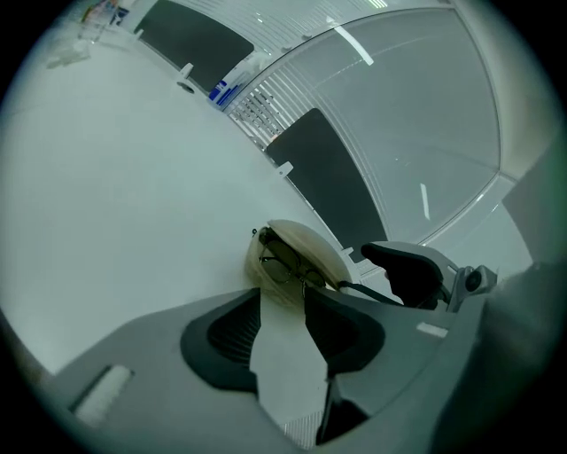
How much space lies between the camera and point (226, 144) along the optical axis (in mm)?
257

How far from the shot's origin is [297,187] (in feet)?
1.673

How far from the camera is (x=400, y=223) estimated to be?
606 mm

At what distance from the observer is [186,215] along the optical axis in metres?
0.109

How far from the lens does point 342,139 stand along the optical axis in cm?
41.9

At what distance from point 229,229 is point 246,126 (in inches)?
18.14

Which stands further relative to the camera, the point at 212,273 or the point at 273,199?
the point at 273,199

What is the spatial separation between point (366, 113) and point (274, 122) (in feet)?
1.134

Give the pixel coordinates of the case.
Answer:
(301, 252)

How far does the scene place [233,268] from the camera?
0.123 metres

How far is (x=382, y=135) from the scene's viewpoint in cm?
39.7

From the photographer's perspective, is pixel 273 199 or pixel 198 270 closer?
pixel 198 270

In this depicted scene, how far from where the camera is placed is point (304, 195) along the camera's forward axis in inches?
20.69

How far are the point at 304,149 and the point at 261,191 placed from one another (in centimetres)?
27.7

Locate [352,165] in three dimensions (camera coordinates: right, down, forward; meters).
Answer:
(0.254, -0.222, 0.442)

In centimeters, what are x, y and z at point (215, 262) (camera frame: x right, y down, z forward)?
(-6.1, 3.3, 11.1)

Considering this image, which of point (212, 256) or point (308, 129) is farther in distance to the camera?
point (308, 129)

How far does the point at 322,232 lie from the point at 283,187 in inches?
9.18
